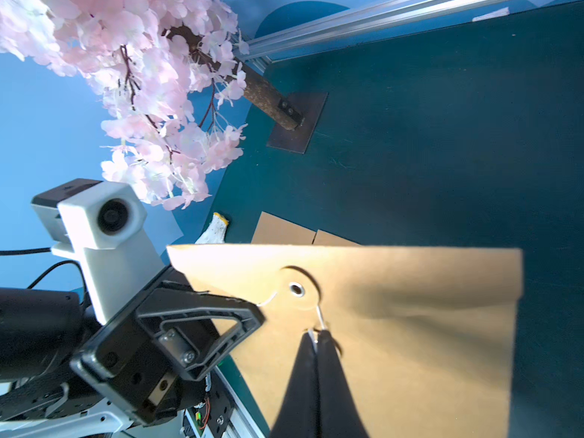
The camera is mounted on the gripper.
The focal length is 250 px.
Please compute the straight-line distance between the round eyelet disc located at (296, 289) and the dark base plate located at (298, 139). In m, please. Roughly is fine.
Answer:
0.50 m
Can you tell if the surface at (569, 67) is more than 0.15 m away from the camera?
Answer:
yes
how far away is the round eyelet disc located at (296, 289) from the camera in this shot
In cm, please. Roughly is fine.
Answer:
13 cm
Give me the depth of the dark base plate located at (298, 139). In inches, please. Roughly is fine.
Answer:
23 in
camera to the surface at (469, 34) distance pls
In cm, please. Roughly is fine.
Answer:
37 cm
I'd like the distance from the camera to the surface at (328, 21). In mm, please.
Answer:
499 mm
